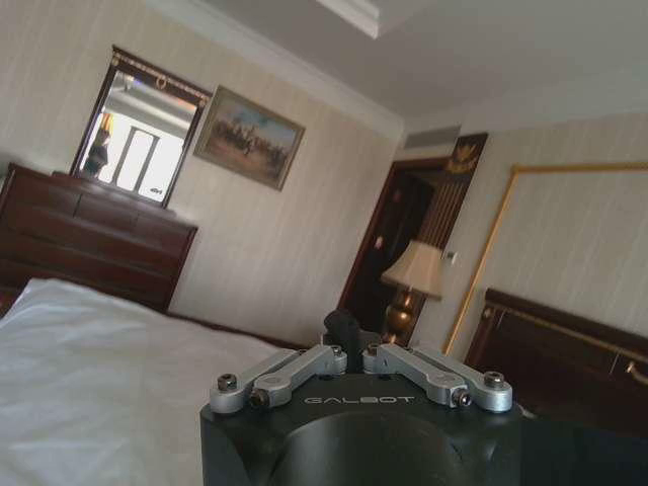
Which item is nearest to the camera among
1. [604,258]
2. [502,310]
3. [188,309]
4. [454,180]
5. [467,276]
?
[604,258]

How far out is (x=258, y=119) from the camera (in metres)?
3.366

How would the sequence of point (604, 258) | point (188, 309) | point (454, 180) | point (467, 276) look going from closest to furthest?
point (604, 258), point (467, 276), point (454, 180), point (188, 309)

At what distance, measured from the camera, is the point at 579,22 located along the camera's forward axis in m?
1.946

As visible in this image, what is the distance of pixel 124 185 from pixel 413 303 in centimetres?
231.5

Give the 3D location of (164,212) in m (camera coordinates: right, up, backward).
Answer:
(-1.139, 0.263, -2.809)

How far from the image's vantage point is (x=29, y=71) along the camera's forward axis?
2.723 meters

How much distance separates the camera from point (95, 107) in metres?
2.871

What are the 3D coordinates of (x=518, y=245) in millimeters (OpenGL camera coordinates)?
(1133, 23, -2343)

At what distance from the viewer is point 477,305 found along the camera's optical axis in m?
2.462

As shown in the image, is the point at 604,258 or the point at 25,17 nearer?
the point at 604,258

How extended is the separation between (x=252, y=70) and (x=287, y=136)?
59.5 cm

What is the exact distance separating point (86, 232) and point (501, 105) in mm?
2979

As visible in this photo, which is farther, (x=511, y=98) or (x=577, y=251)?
(x=511, y=98)

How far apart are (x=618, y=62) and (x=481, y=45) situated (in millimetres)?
715

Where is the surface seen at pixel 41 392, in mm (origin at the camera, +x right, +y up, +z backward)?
(-550, -276, -764)

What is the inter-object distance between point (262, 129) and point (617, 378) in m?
2.917

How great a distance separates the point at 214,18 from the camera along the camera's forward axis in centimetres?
311.8

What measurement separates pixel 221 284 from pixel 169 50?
189.9 centimetres

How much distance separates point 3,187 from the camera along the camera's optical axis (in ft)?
7.836

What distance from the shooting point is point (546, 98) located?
252.8cm

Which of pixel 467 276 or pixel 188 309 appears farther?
pixel 188 309

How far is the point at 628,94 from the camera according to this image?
207.8cm
